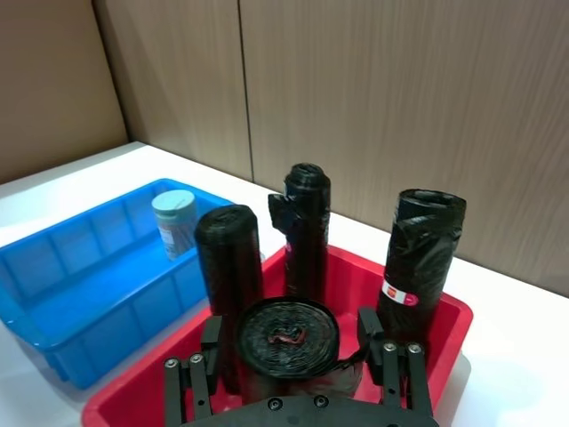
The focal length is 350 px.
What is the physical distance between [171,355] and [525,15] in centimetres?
40.7

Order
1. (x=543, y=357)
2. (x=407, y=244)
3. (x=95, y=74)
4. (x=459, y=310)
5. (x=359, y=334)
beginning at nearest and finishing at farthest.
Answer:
(x=359, y=334) < (x=407, y=244) < (x=459, y=310) < (x=543, y=357) < (x=95, y=74)

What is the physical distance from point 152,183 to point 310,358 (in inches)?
15.63

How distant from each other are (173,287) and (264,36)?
0.358 metres

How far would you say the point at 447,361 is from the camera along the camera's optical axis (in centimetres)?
24.0

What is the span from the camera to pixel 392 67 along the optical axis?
1.291 ft

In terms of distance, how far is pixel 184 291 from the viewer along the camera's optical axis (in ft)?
1.176

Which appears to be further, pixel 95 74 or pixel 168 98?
pixel 95 74

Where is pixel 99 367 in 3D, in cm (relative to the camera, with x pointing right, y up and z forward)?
(-16.0, -13.4, 30.1)

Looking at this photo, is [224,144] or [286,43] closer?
[286,43]

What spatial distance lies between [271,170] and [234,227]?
38.2 cm

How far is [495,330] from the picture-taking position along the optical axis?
34.7 centimetres

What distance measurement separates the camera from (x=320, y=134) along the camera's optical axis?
0.496 meters

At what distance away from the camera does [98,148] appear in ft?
2.534

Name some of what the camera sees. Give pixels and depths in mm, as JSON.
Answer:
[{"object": "black roll", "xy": [286, 342], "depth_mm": 146}]

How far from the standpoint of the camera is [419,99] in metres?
0.391

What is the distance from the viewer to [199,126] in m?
0.658

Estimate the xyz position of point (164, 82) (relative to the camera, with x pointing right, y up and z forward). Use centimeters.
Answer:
(-22.7, 25.1, 66.4)
